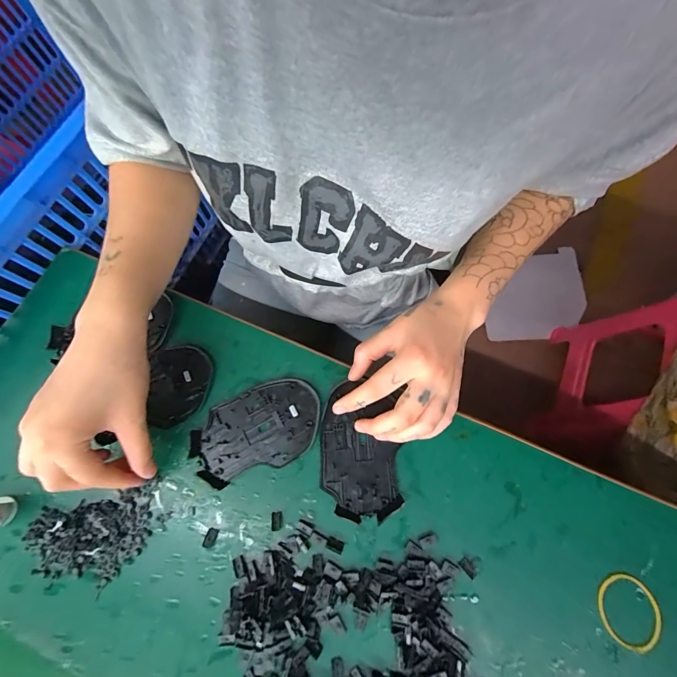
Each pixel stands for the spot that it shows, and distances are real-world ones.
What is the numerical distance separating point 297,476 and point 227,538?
0.243ft

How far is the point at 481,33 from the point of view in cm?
14.6

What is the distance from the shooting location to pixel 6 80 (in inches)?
24.17

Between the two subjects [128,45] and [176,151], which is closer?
[128,45]

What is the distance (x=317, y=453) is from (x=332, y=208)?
20.6 cm

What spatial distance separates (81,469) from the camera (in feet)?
0.797

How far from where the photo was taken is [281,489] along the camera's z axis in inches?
11.77

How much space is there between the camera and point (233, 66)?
0.586 feet

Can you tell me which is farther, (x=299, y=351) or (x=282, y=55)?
(x=299, y=351)

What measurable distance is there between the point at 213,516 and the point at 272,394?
4.38 inches

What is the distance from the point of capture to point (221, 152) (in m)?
0.221

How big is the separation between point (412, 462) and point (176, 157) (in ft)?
1.148

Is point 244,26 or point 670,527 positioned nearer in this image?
point 244,26

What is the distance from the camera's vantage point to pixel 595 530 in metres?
0.279

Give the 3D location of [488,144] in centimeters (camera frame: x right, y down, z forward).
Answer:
(8.7, -11.2, 19.2)

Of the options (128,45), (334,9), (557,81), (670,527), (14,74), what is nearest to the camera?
(334,9)

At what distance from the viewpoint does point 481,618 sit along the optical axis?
26.6 centimetres

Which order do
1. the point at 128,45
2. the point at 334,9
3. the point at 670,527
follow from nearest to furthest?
the point at 334,9, the point at 128,45, the point at 670,527

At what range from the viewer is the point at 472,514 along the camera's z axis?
28.8cm

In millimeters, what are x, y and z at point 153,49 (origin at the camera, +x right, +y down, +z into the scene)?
(-101, -158, 184)

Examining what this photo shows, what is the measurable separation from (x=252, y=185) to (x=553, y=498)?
13.71 inches

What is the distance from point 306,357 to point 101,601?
253 mm

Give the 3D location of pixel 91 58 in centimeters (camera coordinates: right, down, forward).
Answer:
(-16.3, -18.7, 22.5)
